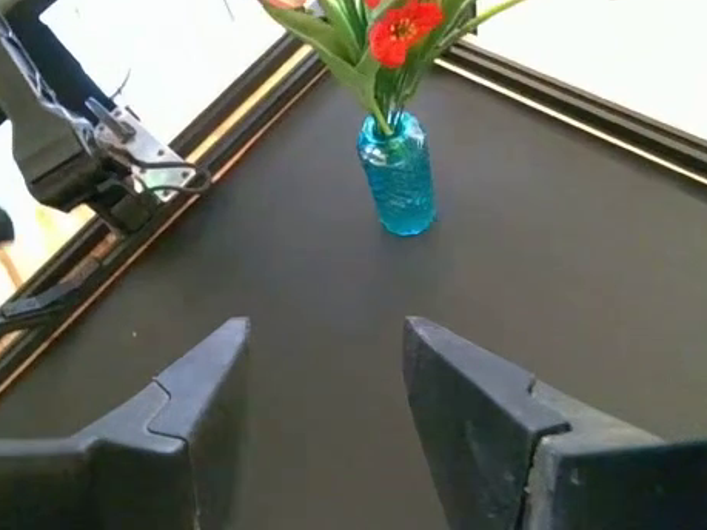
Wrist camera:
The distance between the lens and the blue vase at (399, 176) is 402 millimeters.
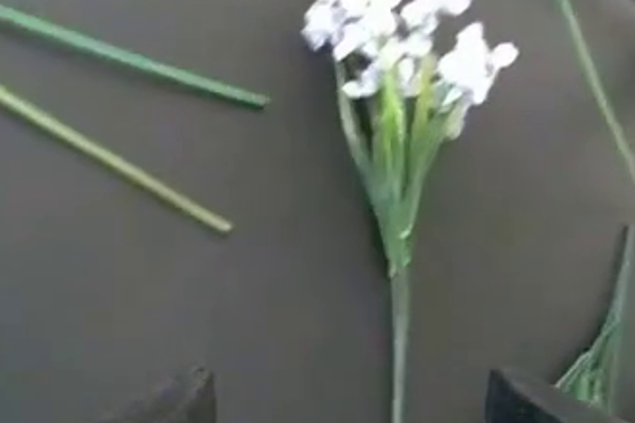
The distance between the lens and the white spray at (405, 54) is 403 millimeters.
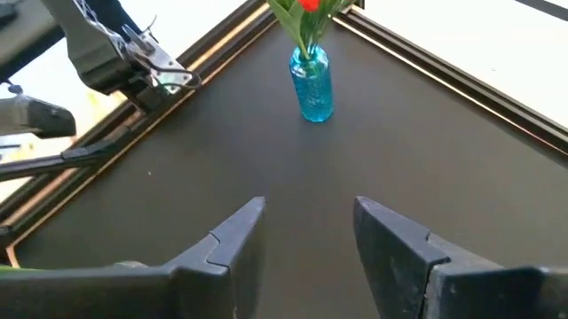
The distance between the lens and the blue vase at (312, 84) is 393 millimeters.
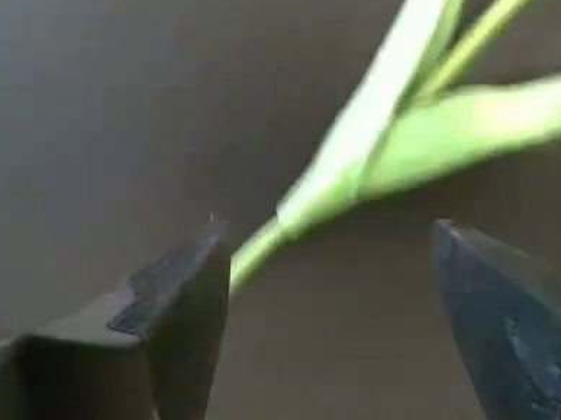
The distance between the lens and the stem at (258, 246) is 144 millimeters.
